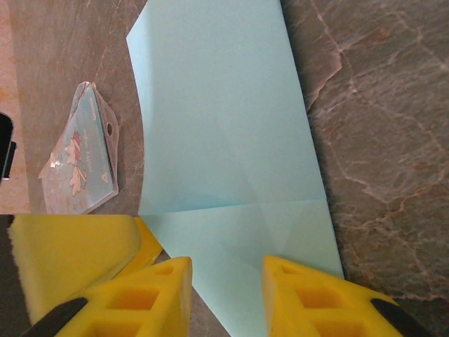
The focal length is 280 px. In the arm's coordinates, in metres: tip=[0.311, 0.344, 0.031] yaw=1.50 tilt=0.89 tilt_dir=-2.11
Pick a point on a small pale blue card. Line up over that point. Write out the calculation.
Small pale blue card: at (81, 151)
Going straight down, the gripper lands at: (250, 260)
Offset right in the image ≈ -0.176 m
Offset up in the image ≈ 0.035 m
Image right, in the arm's axes = (cos(yaw), sin(yaw)) = (cos(1.50), sin(1.50)) = (0.071, 0.997)
Image up, in the arm's axes = (-sin(yaw), cos(yaw)) = (-0.997, 0.071)
Move = offset right * image right + offset up * image up = -0.176 * (0.071, 0.997) + 0.035 * (-0.997, 0.071) = (-0.047, -0.173) m
Target = tip + move = (0.311, 0.344) + (-0.047, -0.173) = (0.264, 0.171) m
Length of the move = sqrt((-0.047)^2 + (-0.173)^2) = 0.179 m
Lined up before moving (within 0.02 m)? 0.179 >= 0.02, so no
